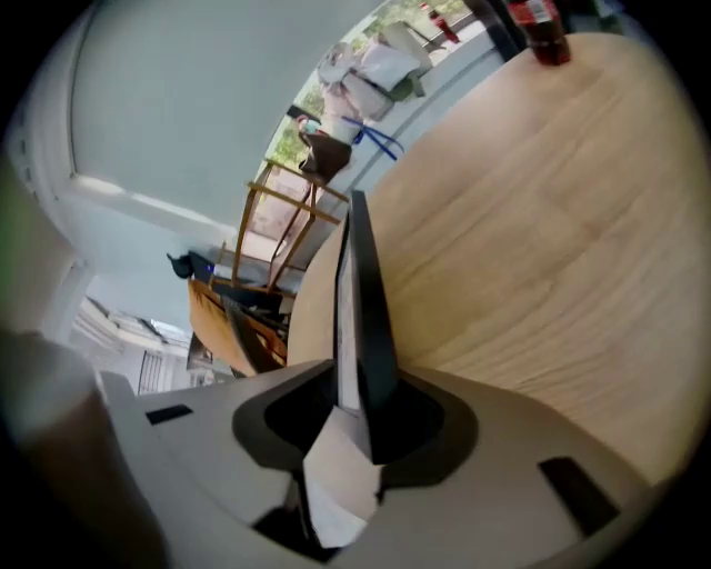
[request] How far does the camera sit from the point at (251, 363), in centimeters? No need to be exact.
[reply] About 39 cm.
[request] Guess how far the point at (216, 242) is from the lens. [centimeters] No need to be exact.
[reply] About 96 cm.
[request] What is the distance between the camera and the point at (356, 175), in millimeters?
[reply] About 767 mm.
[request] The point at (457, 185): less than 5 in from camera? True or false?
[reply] False.
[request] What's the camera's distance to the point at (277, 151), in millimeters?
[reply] About 810 mm.
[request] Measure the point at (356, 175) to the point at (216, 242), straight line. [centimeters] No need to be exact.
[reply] About 104 cm.
